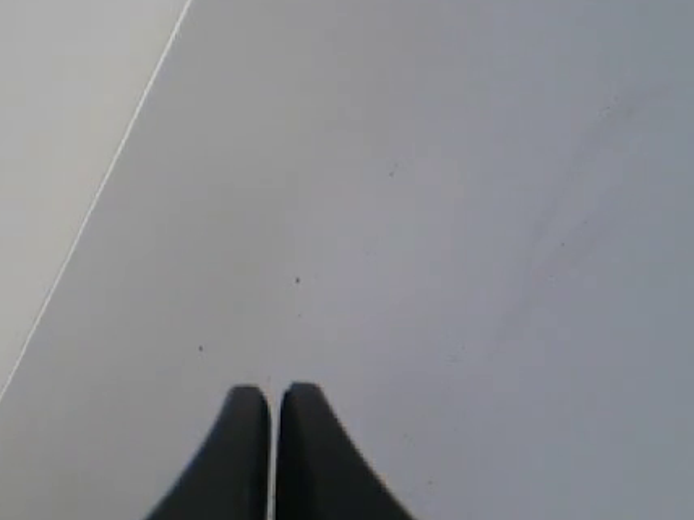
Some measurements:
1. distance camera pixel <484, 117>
roughly 0.456 metres
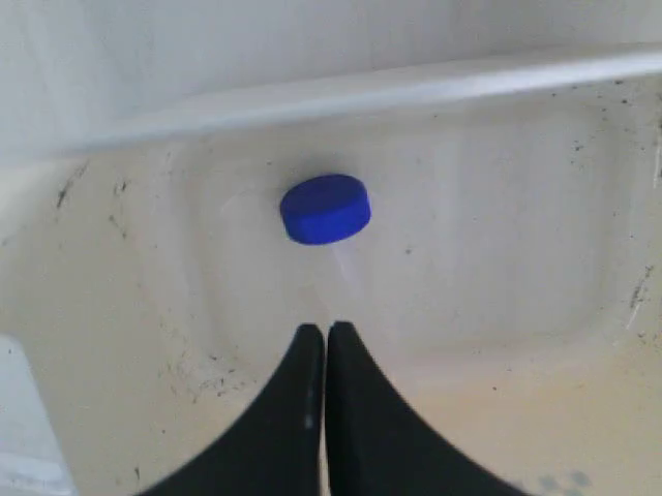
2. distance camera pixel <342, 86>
roughly 0.196 metres
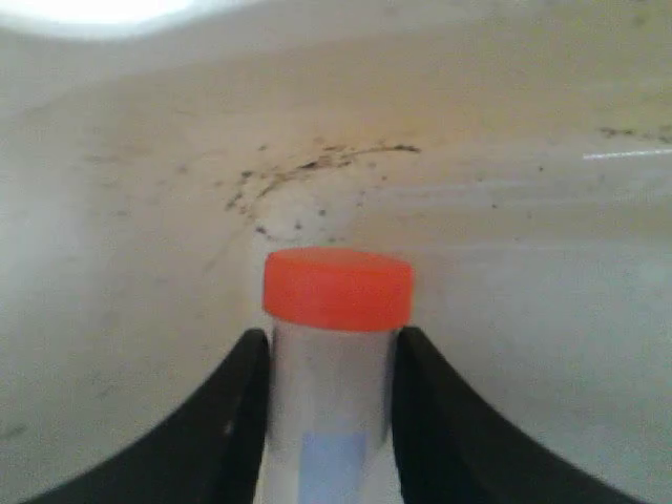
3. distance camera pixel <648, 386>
roughly 0.118 metres
